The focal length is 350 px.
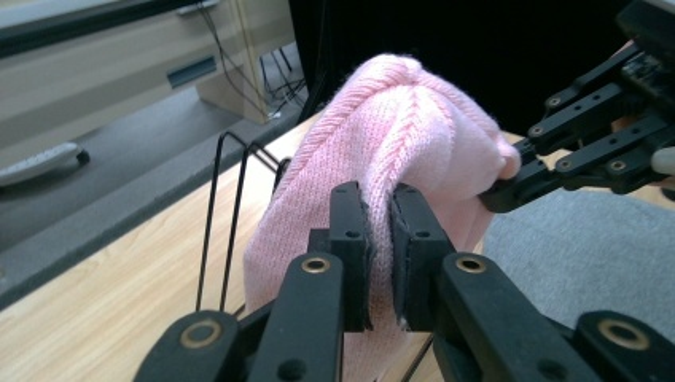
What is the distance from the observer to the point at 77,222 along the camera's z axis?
1.300 meters

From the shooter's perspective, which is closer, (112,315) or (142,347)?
(142,347)

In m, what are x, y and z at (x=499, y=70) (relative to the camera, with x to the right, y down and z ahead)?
(0.506, -0.378, 1.079)

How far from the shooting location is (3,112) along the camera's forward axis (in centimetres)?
99.0

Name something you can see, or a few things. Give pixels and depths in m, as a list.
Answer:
- pink knit [398,150]: 0.104 m

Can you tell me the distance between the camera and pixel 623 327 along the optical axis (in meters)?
0.054

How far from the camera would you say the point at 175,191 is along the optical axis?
4.557 ft

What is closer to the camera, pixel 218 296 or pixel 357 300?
pixel 357 300

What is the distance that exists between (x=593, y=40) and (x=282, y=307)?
1127 millimetres

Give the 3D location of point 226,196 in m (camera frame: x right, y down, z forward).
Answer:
(-0.146, 0.007, 0.453)

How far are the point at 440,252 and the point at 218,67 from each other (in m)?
1.573

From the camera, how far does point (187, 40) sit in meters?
1.309

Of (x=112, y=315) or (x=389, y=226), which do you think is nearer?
(x=389, y=226)

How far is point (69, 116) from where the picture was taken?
111.0 centimetres

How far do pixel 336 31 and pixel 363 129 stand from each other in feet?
4.534

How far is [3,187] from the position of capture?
4.864 ft

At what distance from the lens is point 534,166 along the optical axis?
190 mm

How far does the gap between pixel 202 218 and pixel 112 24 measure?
0.700m
